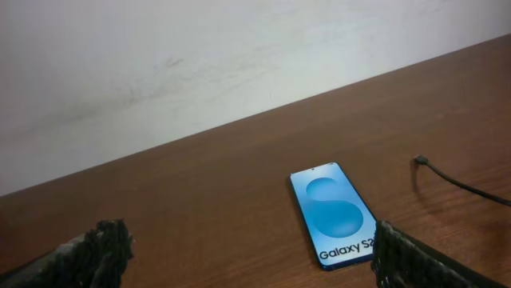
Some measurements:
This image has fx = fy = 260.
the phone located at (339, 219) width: 7cm.
